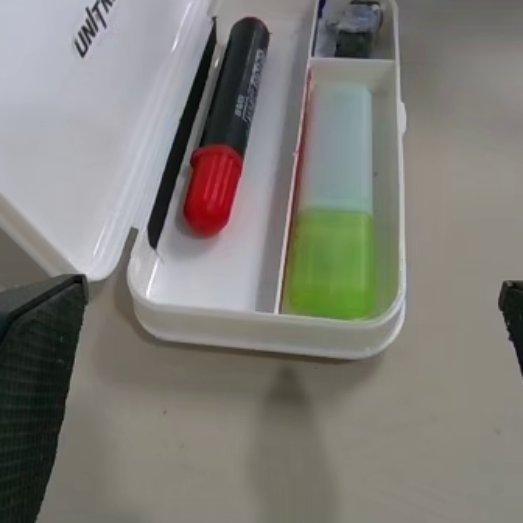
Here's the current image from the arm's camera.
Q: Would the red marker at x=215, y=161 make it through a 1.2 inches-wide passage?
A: yes
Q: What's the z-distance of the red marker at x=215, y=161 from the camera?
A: 0.221 metres, roughly.
